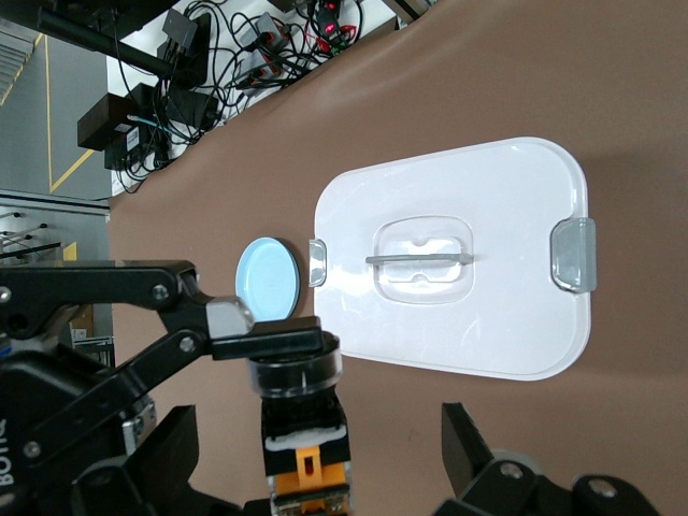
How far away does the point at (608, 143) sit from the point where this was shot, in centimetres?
48.9 cm.
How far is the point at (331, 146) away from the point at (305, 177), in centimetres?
7.9 cm.
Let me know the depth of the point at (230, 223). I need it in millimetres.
929 mm.
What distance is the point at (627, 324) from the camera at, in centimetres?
47.1 cm.
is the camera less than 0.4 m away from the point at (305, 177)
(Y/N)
N.
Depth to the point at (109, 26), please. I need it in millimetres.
908 mm.
